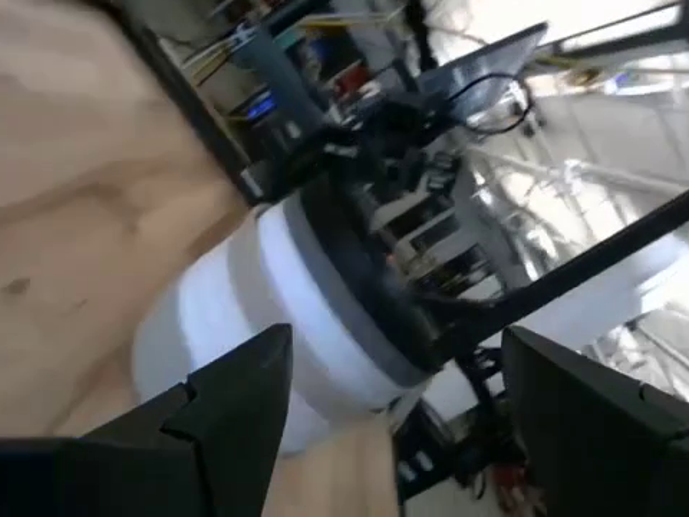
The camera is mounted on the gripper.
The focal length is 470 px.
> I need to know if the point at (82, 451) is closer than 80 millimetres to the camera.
yes
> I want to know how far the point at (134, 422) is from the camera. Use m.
0.062 metres
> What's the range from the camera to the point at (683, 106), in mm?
3078 millimetres
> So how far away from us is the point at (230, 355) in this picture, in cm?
8.7 centimetres
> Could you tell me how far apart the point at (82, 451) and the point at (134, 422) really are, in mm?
26 millimetres
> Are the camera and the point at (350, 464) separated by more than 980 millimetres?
no
